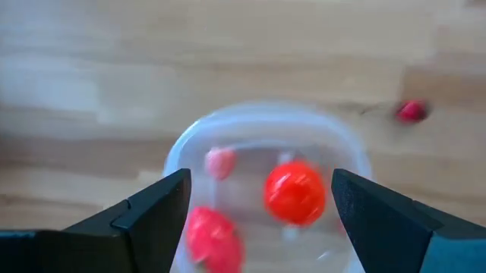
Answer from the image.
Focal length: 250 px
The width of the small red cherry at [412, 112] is 1.1 inches.
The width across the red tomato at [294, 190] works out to 2.1 inches.
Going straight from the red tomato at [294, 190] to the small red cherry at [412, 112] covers 5.4 inches.
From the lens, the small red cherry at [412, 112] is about 9.0 inches away.
